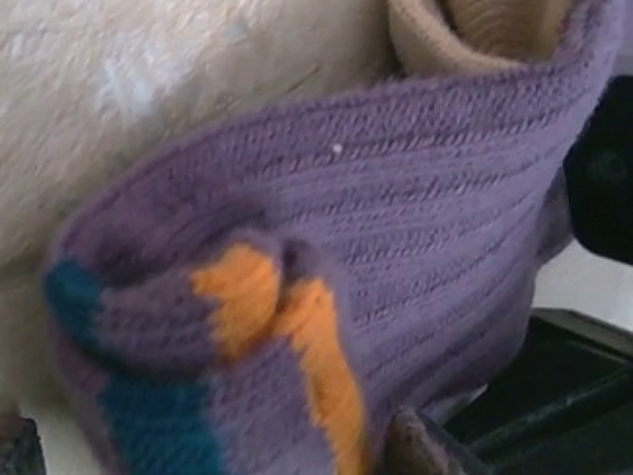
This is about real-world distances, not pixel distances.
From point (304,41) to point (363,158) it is 34 mm.
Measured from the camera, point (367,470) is 97 mm away.
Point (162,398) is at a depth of 77 mm.
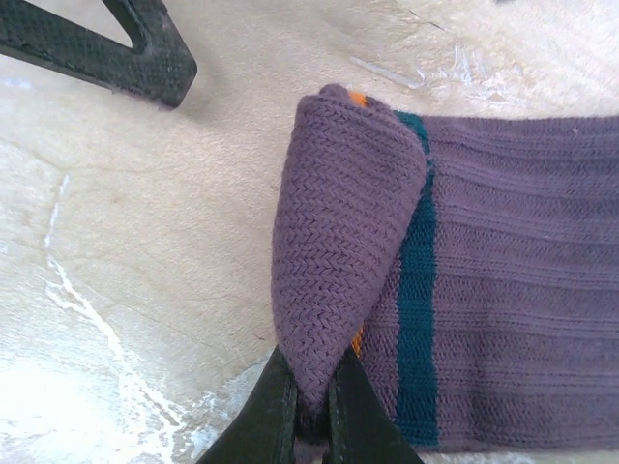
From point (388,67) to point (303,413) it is 111 mm.
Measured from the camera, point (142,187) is 113 mm away.
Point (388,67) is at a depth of 130 mm.
